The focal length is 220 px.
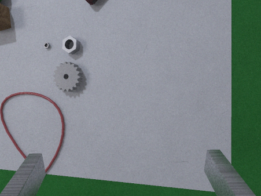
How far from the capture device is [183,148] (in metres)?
0.33

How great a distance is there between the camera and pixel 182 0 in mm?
332

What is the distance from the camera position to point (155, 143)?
1.125 ft

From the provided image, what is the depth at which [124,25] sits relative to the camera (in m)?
0.35

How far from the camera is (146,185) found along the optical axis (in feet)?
1.14

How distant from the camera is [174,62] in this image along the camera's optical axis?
33.5 centimetres

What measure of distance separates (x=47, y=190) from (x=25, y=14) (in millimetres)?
325

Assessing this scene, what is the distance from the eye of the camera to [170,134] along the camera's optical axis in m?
0.34

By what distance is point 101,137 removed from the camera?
0.36 m

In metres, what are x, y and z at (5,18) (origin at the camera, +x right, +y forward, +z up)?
(-0.230, 0.399, 0.146)

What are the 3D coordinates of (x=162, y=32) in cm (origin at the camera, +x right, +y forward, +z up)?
(5.0, 34.0, 10.1)

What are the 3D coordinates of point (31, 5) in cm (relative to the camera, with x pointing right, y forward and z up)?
(-18.1, 39.8, 16.9)

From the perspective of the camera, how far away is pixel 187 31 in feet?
1.08
